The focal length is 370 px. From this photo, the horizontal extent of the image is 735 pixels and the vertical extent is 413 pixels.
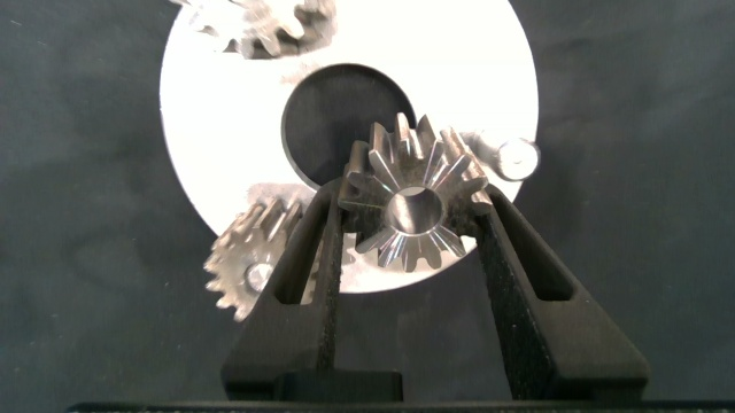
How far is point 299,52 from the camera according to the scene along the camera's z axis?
11.9cm

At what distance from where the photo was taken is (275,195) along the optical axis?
0.144 m

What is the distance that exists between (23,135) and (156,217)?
0.187 feet

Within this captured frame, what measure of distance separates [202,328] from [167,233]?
5.3 centimetres

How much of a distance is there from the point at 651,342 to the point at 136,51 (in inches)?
10.23

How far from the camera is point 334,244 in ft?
0.305

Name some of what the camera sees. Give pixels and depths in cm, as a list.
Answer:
- smaller gear (415, 207): 11.1 cm
- white disc (461, 69): 12.3 cm
- bare peg (518, 155): 12.7 cm

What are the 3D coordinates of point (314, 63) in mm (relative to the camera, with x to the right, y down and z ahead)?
(-20, -48, 124)

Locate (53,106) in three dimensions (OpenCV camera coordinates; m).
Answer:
(-0.122, -0.039, 0.141)

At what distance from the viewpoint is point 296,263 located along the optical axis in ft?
0.285

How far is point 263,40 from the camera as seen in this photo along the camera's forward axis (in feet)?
0.315

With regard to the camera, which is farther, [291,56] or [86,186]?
[86,186]

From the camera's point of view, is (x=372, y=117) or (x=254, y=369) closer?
(x=254, y=369)

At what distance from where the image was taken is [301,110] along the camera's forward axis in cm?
13.9

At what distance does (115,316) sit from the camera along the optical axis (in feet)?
0.586

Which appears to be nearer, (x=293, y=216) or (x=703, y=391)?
(x=293, y=216)

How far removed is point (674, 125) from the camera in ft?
0.461

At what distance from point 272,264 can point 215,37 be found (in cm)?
7.1
